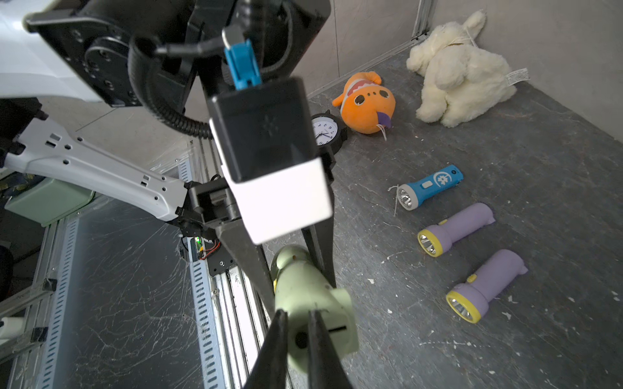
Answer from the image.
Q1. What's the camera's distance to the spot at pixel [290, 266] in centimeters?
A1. 15.1 centimetres

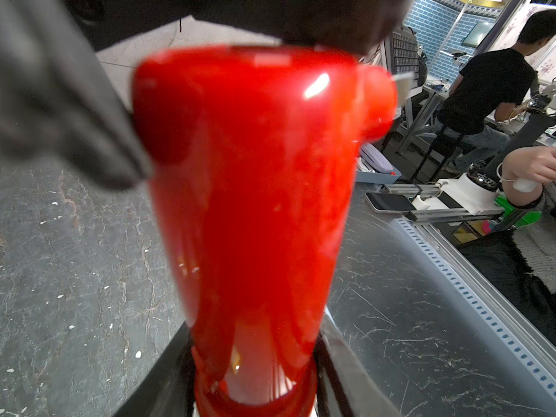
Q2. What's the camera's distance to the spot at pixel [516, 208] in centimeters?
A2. 83.2 centimetres

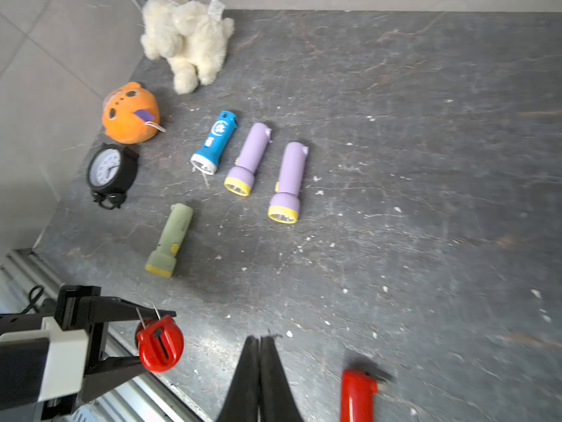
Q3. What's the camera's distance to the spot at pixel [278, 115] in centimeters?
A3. 44.9 centimetres

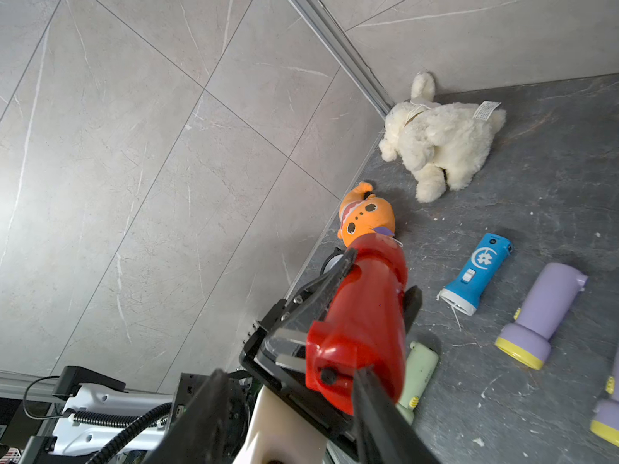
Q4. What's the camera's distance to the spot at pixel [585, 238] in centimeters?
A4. 35.3 centimetres

